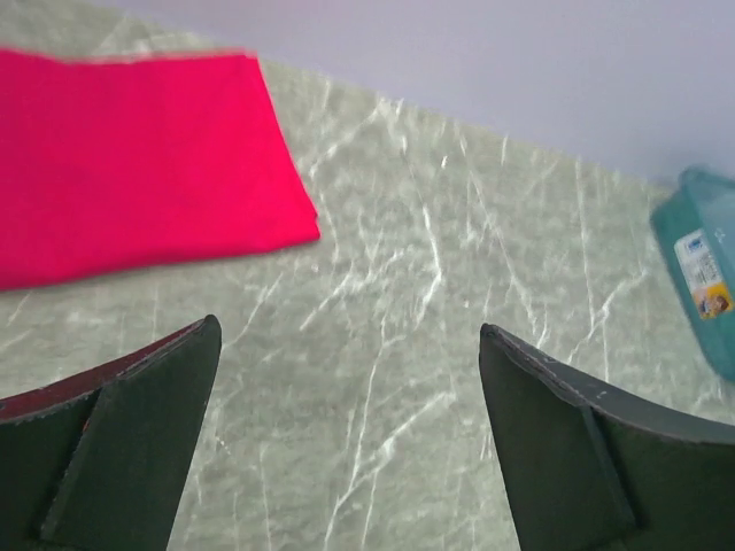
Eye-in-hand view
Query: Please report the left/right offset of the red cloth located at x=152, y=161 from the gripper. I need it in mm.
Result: 191 mm left
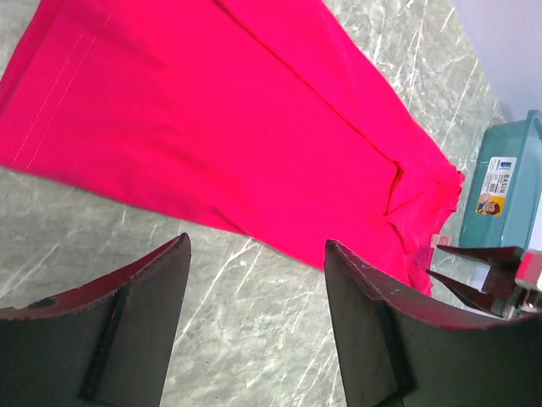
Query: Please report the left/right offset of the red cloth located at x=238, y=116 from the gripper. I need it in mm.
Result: 24 mm left
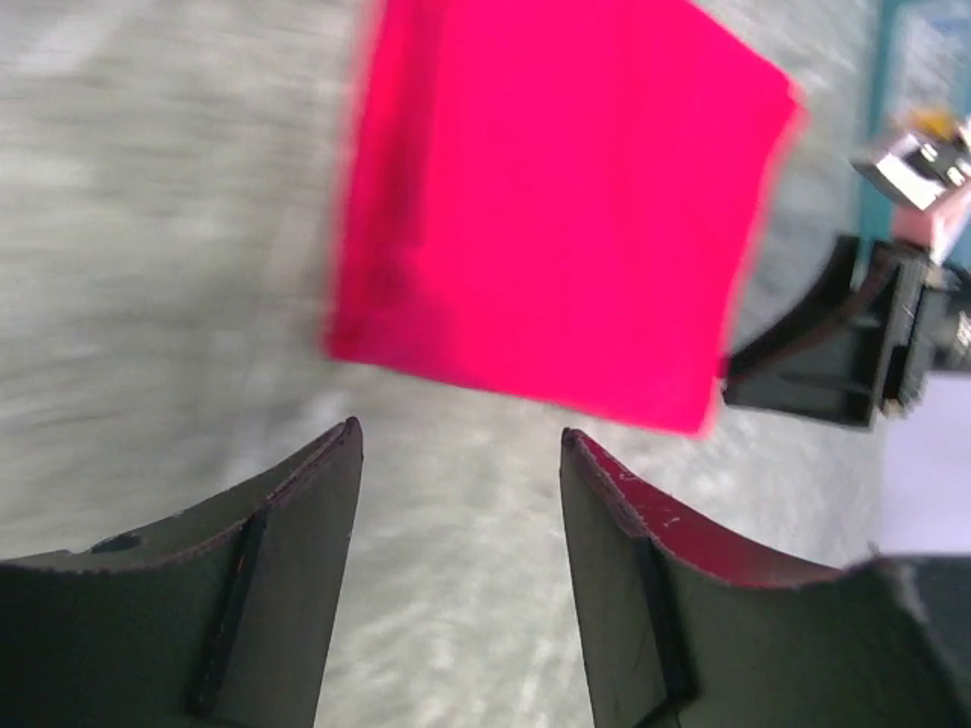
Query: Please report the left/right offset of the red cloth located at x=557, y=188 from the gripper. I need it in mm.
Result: 38 mm right
